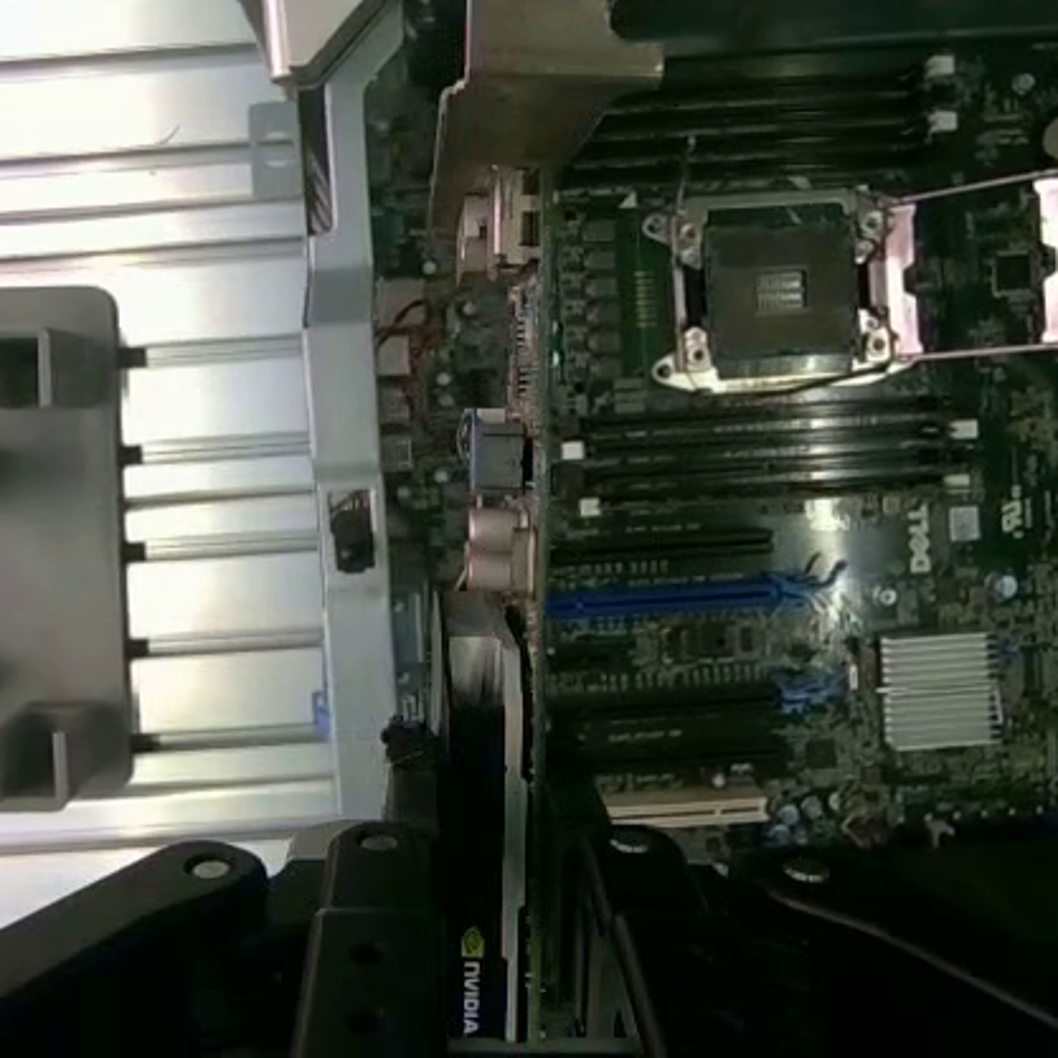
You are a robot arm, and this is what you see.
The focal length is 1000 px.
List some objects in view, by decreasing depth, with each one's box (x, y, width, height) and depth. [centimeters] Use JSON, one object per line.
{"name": "blue plastic part", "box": [545, 568, 292, 54], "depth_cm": 38.5}
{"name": "silver heatsink", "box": [880, 632, 122, 122], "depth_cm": 38.3}
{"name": "blue plastic part", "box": [776, 670, 71, 45], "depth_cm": 38.2}

